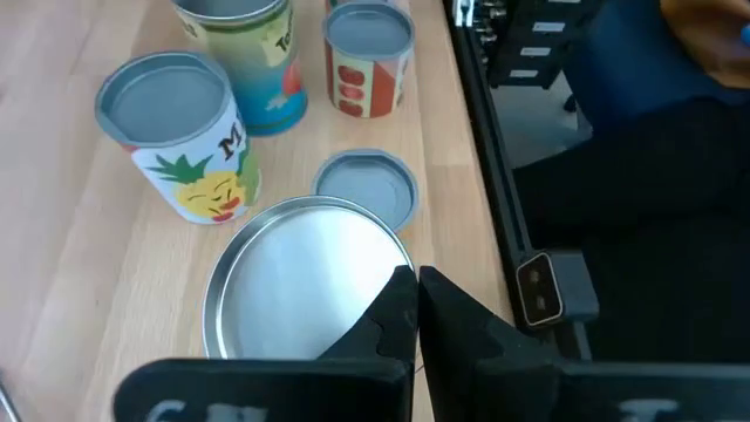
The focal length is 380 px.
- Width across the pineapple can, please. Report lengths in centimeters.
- 6.1 cm.
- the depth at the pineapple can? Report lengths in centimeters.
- 17.8 cm.
